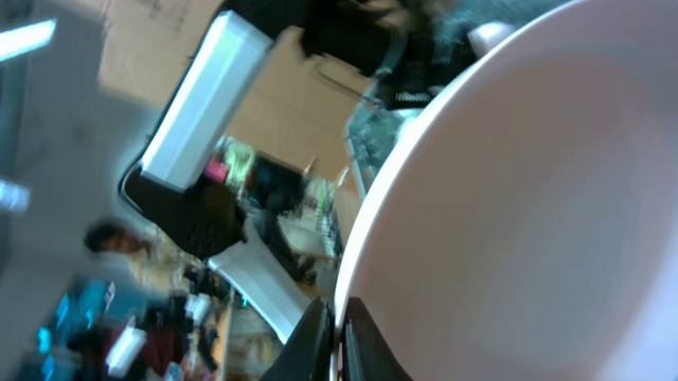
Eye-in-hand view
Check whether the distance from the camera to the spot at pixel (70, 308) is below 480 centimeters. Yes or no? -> yes
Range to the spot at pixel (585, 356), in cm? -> 15.9 centimeters
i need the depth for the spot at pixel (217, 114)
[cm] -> 35.1 centimeters
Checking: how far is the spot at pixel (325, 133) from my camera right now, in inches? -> 43.3 inches
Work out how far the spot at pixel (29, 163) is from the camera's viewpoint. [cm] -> 307.0 centimeters
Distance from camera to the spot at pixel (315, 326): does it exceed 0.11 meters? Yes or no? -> no
